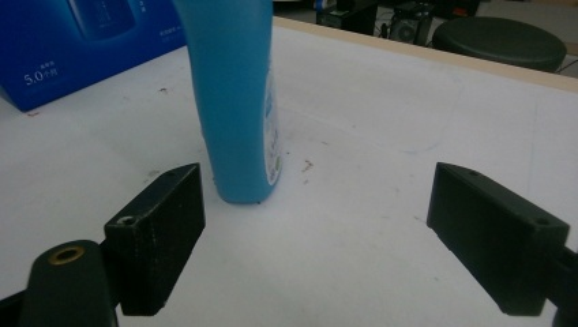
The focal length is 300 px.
What depth does the camera see the tall blue plastic bottle near (232, 102) at?
[A] 10.9 centimetres
[B] 16.7 centimetres
[C] 7.1 centimetres
[D] 25.7 centimetres
=> B
If I'm looking through this camera, how far away is the glossy dark-blue cardboard box near (82, 52)?
[A] 91.0 centimetres
[B] 149.1 centimetres
[C] 33.9 centimetres
[D] 55.5 centimetres
=> C
Next: depth of the surface at (137, 68) minus depth of the surface at (526, 202).
[A] 32.0 centimetres
[B] 20.6 centimetres
=> A
